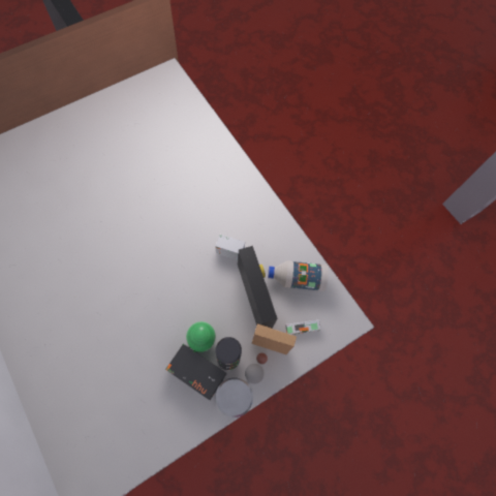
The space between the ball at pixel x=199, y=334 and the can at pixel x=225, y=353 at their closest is 0.6 inches.
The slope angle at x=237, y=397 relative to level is 0 degrees.
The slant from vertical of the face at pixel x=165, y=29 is 0 degrees.
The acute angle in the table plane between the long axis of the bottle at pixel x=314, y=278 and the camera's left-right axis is 5 degrees.
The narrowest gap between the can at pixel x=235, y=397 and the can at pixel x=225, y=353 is 1.0 inches.
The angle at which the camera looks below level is 68 degrees.
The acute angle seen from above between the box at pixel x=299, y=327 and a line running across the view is 9 degrees.
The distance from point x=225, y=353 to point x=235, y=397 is 3.4 inches.
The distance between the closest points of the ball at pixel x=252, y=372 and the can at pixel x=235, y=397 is 0.4 inches.
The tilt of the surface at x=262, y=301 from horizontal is 0 degrees.
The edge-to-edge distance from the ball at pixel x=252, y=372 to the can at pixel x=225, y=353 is 0.8 inches.
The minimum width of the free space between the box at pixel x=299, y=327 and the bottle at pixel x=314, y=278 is 2.7 inches.
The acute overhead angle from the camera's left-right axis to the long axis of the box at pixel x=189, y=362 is 32 degrees.
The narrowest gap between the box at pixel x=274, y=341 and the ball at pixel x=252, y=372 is 1.7 inches.
